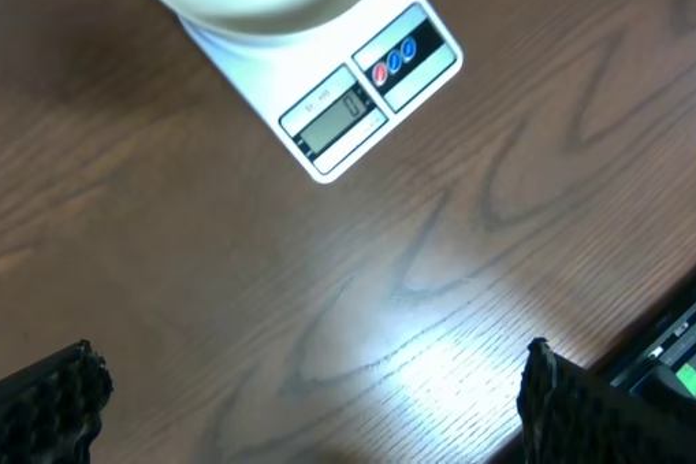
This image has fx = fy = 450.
Projected onto the approach axis, the distance from the fingertips to the scale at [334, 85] comes to 27.1 cm.
To line up with the scale, the gripper must shift right.
To line the gripper up with the scale in its own frame, it must move 1.4 cm up.
